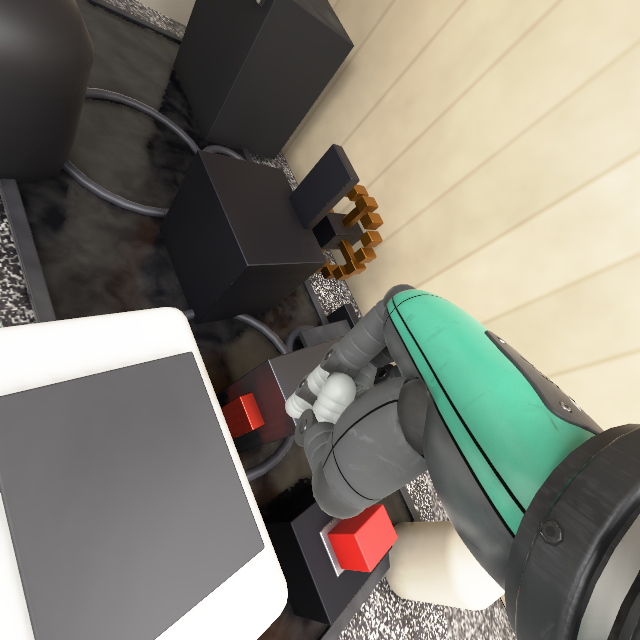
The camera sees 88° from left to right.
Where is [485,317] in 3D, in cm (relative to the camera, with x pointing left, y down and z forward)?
(-32.0, -0.5, 63.9)

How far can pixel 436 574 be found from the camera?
0.48m

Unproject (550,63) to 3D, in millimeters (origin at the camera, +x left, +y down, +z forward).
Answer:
(-361, -401, 517)

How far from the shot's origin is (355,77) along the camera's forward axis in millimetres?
745

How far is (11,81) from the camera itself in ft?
1.10

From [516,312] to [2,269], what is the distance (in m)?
0.78

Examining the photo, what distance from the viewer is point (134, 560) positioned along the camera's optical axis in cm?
21.9

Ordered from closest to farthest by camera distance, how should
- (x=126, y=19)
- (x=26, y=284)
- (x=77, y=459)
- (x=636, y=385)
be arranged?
1. (x=77, y=459)
2. (x=26, y=284)
3. (x=636, y=385)
4. (x=126, y=19)

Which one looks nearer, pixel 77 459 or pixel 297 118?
pixel 77 459

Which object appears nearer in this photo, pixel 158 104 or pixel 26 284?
pixel 26 284

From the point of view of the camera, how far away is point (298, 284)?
1.809 ft

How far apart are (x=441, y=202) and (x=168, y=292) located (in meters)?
0.54

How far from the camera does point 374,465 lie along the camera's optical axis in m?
0.10

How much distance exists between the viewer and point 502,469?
68mm

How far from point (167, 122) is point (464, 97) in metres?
0.57

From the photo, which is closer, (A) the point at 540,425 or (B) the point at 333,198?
(A) the point at 540,425

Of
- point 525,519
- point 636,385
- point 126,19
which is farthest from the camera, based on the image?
point 126,19

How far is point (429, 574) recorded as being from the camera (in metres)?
0.49

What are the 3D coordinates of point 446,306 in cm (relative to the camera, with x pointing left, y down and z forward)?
(-4.5, -0.5, 11.8)

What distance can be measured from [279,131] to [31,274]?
0.61m

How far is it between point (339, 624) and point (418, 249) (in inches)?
25.60

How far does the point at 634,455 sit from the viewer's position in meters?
0.05

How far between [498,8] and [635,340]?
1.906ft
